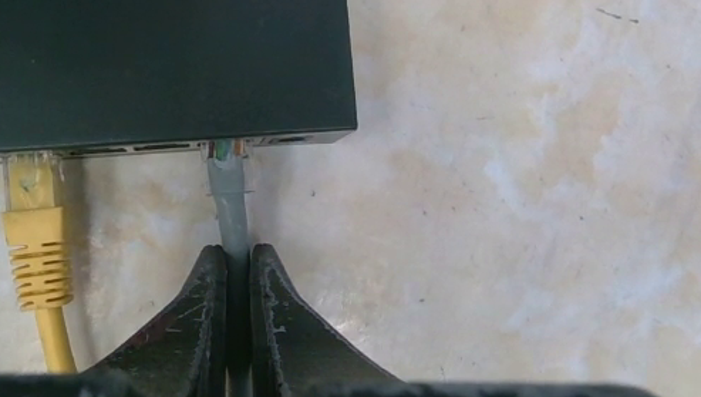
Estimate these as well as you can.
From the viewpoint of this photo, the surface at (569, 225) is 17.4 centimetres away.
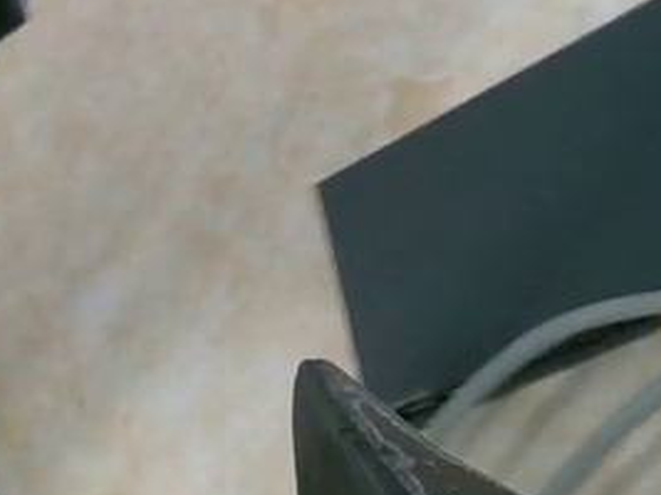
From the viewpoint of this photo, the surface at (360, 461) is 10.9 centimetres away.
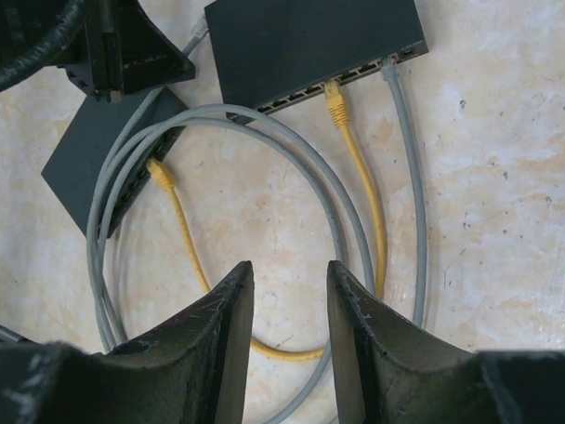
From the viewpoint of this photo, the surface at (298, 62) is 29.7 centimetres away.
